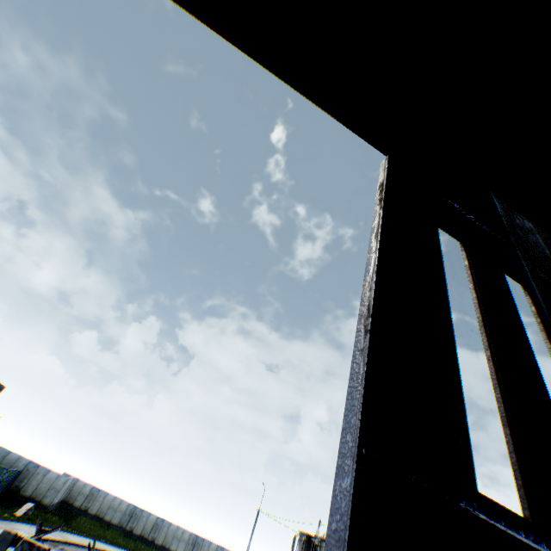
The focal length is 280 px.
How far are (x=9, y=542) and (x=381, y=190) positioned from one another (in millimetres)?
28920

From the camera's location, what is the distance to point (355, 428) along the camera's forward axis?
2025 mm

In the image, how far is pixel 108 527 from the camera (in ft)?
132

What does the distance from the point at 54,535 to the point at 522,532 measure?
3718cm

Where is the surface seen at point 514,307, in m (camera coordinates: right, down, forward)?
(3.83, 0.52, 4.42)

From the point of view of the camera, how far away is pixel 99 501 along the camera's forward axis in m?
41.8

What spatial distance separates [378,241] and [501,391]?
7.13 feet

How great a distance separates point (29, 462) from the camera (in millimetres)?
32438

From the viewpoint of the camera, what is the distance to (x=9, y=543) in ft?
56.7

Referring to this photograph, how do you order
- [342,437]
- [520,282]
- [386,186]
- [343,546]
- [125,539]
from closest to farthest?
[343,546]
[342,437]
[386,186]
[520,282]
[125,539]

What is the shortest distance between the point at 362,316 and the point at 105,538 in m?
47.7

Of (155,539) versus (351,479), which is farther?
(155,539)

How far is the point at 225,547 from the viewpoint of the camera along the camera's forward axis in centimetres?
4522

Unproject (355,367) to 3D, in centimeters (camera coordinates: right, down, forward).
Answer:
(72, 82, 245)

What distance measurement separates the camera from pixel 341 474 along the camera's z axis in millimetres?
1893

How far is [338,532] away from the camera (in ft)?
5.42

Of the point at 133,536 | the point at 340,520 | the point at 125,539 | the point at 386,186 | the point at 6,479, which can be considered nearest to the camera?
the point at 340,520

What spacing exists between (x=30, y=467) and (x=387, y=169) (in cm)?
4781

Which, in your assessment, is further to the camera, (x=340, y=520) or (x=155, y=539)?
(x=155, y=539)

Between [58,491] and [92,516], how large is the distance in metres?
13.5

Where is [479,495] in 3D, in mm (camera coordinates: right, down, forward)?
(1631, 1754, 2197)

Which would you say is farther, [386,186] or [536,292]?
[386,186]

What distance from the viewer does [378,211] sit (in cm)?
423
